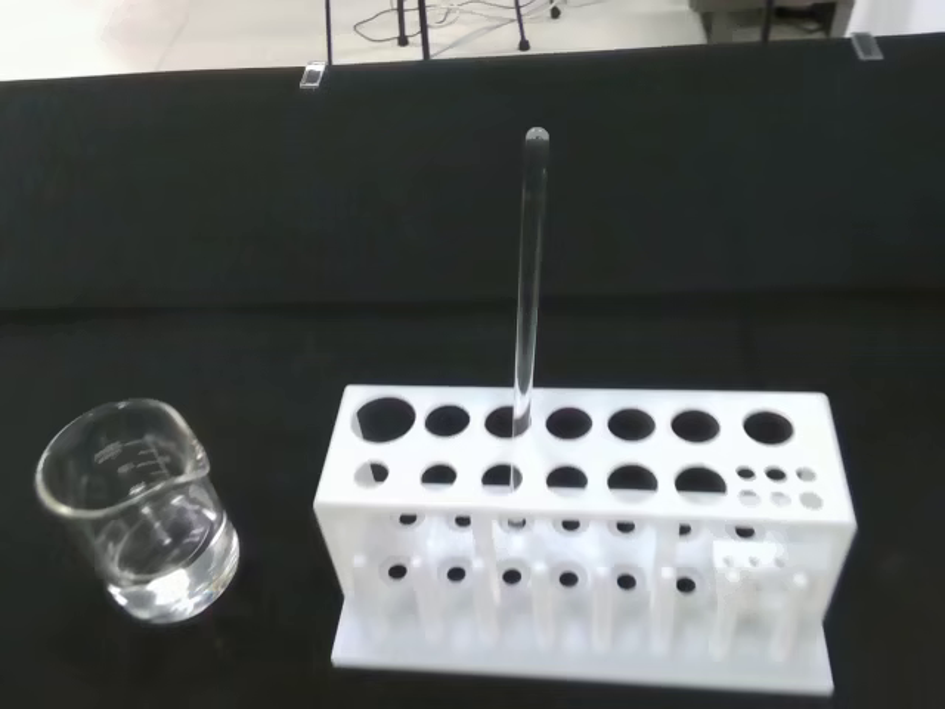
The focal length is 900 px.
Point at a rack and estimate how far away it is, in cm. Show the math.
Pixel: (591, 502)
Edge pixels: (317, 514), (849, 545)
Size in the image = √((849 − 317)² + (545 − 514)²) = 533 px
True size ≈ 22.6 cm
Distance = focal length × true size ÷ size in the image = 900 × 22.6 ÷ 533 = 38.2 cm
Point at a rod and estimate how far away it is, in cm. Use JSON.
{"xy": [527, 281], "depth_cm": 34.4}
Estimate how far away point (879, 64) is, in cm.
78.4
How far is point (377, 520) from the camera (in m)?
0.402
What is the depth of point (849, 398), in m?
0.528
